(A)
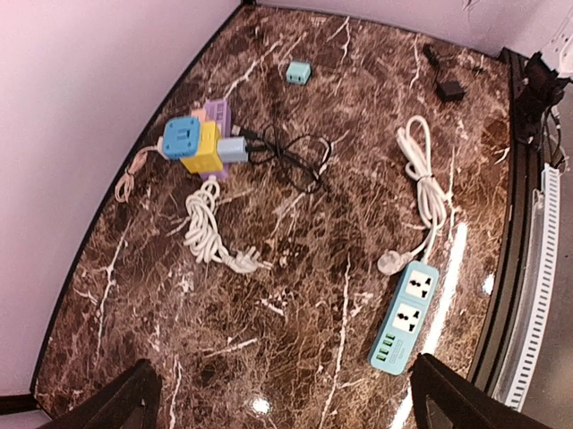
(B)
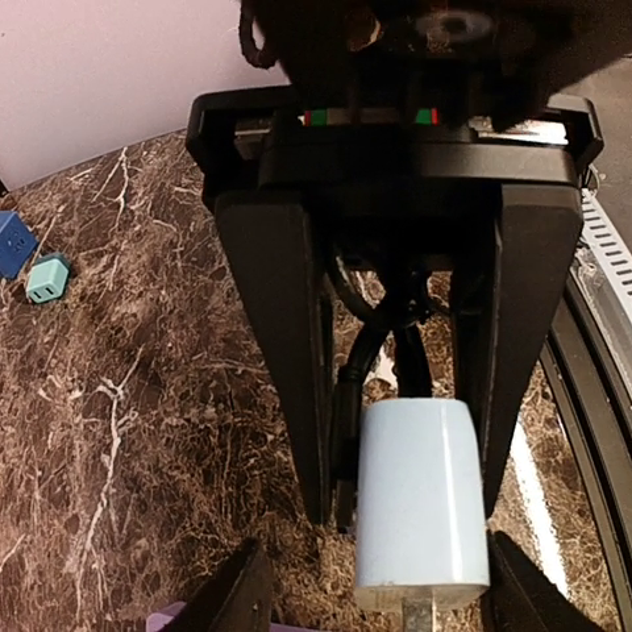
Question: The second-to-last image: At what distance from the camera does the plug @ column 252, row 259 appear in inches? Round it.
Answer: 18 inches

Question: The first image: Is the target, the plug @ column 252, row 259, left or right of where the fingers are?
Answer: left

